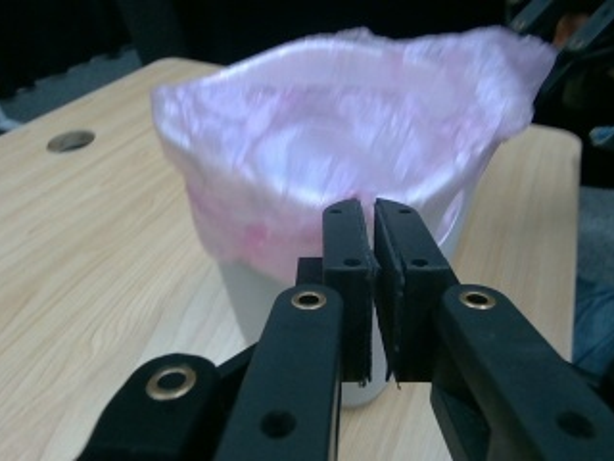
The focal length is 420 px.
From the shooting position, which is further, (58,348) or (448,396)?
(58,348)

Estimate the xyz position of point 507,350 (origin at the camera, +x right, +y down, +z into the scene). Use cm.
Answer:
(2.9, 1.7, 5.8)

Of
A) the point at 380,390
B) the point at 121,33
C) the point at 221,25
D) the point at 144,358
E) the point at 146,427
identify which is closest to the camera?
the point at 146,427

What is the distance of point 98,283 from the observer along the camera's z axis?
1.045 ft

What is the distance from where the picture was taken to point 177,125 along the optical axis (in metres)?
0.169

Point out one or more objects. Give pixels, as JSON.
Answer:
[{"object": "bag", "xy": [330, 135]}]

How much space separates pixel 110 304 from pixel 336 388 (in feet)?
0.942

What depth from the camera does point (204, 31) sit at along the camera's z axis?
59.42 inches

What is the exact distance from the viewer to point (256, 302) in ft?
0.720

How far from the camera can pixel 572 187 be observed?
15.07 inches

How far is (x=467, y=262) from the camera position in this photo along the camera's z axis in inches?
12.46

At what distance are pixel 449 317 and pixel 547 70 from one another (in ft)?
0.627

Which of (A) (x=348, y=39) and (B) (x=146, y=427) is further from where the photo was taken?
(A) (x=348, y=39)

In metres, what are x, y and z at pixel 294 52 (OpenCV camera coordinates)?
(-0.006, -0.090, 0.211)

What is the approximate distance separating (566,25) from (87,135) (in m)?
0.479

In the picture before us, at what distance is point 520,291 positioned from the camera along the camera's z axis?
29.2 cm

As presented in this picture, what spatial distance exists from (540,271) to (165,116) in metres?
0.280

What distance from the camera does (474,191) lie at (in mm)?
385
